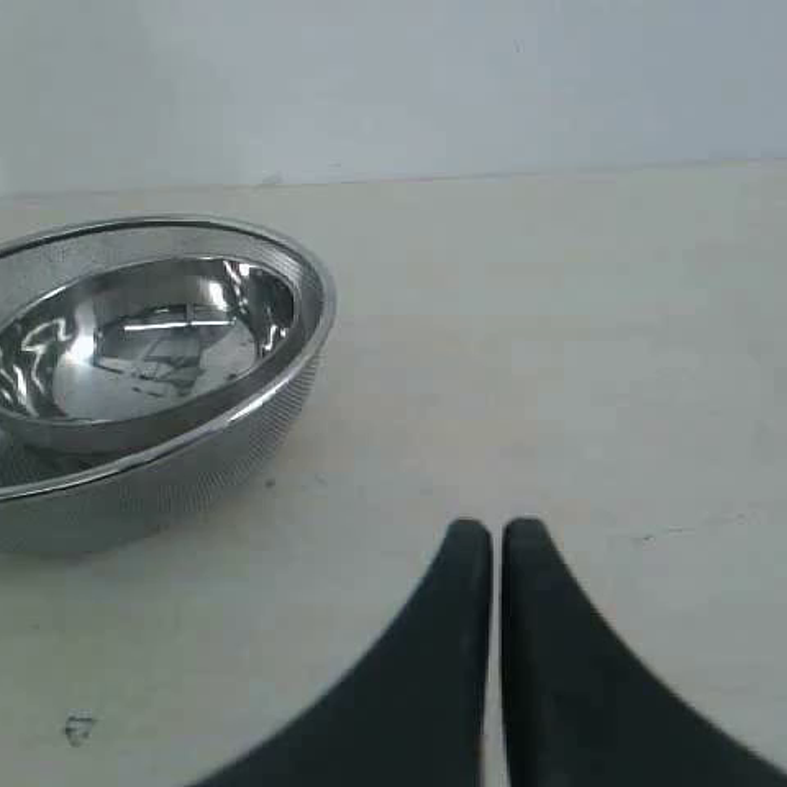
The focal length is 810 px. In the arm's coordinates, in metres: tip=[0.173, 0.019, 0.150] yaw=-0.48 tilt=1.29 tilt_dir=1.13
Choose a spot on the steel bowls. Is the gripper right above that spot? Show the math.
Steel bowls: pixel (136, 376)
Going straight down, the gripper lands: below the image
Offset right in the image ≈ -0.194 m
Offset up in the image ≈ 0.236 m
Image right, in the arm's axes = (cos(yaw), sin(yaw)) = (cos(-0.48), sin(-0.48)) = (0.887, -0.462)
Image up, in the arm's axes = (-sin(yaw), cos(yaw)) = (0.462, 0.887)
Move = offset right × image right + offset up × image up = -0.194 × (0.887, -0.462) + 0.236 × (0.462, 0.887) = (-0.063, 0.299) m
Target = tip + move = (0.173, 0.019) + (-0.063, 0.299) = (0.110, 0.318) m
Distance to move = √((-0.063)² + 0.299²) = 0.306 m
Lined up (within 0.02 m)? 0.306 ≥ 0.02, so no
